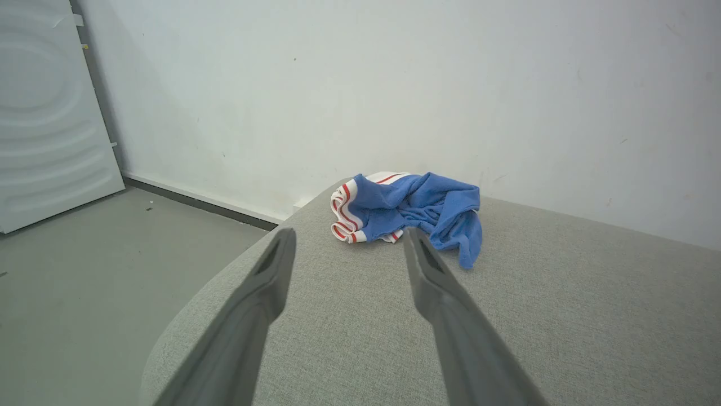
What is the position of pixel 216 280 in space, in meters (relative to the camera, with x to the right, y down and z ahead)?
(-0.175, 0.103, 0.343)

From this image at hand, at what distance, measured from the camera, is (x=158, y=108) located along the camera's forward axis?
3.365 feet

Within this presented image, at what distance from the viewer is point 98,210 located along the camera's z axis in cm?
115.7

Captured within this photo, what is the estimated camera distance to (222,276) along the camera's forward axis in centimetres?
34.7

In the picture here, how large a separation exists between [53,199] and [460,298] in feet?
4.93

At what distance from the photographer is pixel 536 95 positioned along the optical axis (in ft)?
1.83

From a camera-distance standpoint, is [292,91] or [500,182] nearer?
[500,182]

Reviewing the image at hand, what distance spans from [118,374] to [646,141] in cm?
118.1

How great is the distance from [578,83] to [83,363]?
3.917 ft

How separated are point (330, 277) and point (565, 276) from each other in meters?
0.26

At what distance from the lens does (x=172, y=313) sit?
0.72m

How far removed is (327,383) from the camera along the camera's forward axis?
216mm

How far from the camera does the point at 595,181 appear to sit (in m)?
0.58

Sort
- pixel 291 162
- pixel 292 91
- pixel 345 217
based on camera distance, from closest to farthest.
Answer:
1. pixel 345 217
2. pixel 292 91
3. pixel 291 162

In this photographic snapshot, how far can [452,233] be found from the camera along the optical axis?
34.4cm

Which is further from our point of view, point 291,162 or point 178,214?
point 178,214

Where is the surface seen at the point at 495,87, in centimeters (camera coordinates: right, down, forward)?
(29.0, -23.2, 58.2)

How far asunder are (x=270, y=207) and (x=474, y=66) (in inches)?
30.49

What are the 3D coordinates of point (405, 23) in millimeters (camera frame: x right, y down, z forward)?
(103, -378, 600)

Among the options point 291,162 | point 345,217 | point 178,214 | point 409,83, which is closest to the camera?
point 345,217

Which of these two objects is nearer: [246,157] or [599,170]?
[599,170]

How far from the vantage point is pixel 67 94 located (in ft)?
3.15

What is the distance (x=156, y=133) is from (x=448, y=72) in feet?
3.64
